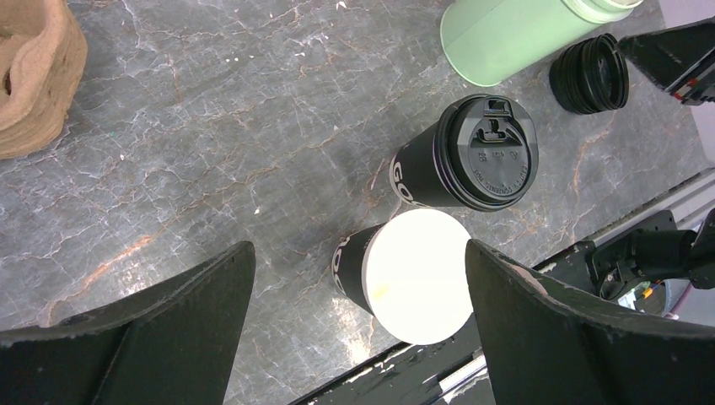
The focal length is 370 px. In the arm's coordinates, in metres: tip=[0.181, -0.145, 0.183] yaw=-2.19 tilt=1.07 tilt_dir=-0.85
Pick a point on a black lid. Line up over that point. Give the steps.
Black lid: pixel (492, 149)
Spot straight below the gripper: (280, 253)
Offset right in the picture ≈ 0.131 m
Offset up in the picture ≈ 0.073 m
Picture right, in the arm's axes = (cos(yaw), sin(yaw)) = (cos(-2.19), sin(-2.19)) = (-0.580, -0.814)
Picture up, in the arm's axes = (-sin(yaw), cos(yaw)) = (0.814, -0.580)
Move = offset right × picture right + offset up × picture up = 0.131 × (-0.580, -0.814) + 0.073 × (0.814, -0.580) = (-0.017, -0.149) m
Target = tip + move = (0.181, -0.145) + (-0.017, -0.149) = (0.164, -0.294) m
Distance to move = √((-0.017)² + (-0.149)²) = 0.150 m
Already lined up (within 0.02 m)? 0.150 ≥ 0.02, so no
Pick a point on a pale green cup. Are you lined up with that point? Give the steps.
Pale green cup: pixel (500, 34)
Spot straight below the gripper: (280, 253)
Offset right in the picture ≈ 0.188 m
Offset up in the picture ≈ 0.205 m
Picture right, in the arm's axes = (cos(yaw), sin(yaw)) = (cos(-2.19), sin(-2.19)) = (-0.580, -0.814)
Picture up, in the arm's axes = (-sin(yaw), cos(yaw)) = (0.814, -0.580)
Move = offset right × picture right + offset up × picture up = 0.188 × (-0.580, -0.814) + 0.205 × (0.814, -0.580) = (0.058, -0.272) m
Target = tip + move = (0.181, -0.145) + (0.058, -0.272) = (0.239, -0.417) m
Distance to move = √(0.058² + (-0.272)²) = 0.278 m
Lined up (within 0.02 m)? 0.278 ≥ 0.02, so no
